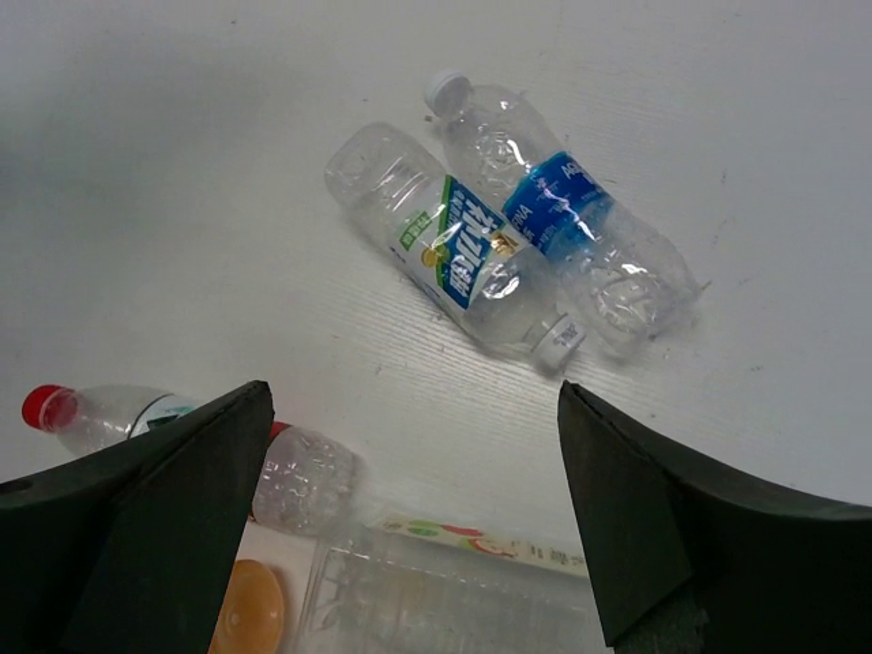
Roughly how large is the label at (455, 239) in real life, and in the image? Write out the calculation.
Real size ≈ 6.0 cm
Opposite edges: (417, 281), (485, 207)
Apparent size = √((485 - 417)² + (281 - 207)²) = 100 px
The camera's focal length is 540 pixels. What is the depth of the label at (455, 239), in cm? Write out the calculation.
Depth = focal length · real size / apparent size = 540 · 6.0 / 100 = 32.4 cm
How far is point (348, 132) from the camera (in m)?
0.416
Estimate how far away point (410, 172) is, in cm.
33.1
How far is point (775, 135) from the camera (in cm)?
36.1
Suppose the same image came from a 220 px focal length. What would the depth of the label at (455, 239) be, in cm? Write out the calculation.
Depth = focal length · real size / apparent size = 220 · 6.0 / 100 = 13.2 cm
